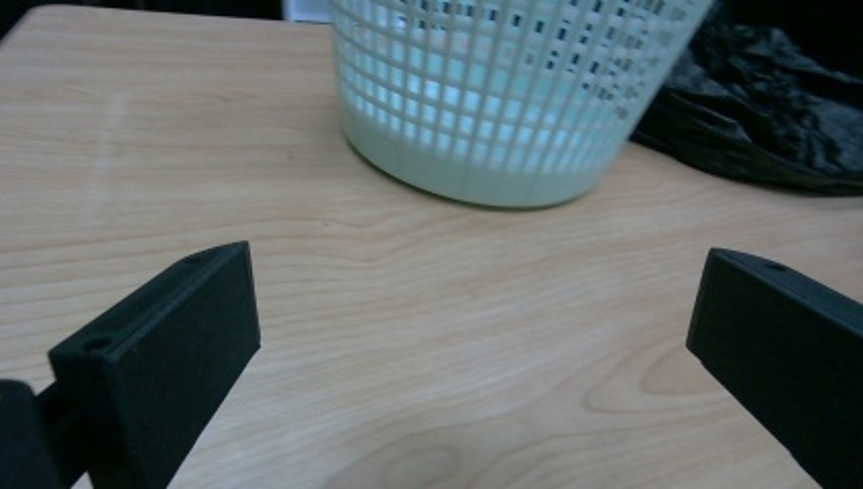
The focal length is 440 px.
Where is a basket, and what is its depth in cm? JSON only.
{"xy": [515, 92], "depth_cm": 20.3}
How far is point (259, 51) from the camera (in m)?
0.39
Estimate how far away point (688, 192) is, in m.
0.31
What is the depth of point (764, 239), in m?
0.28
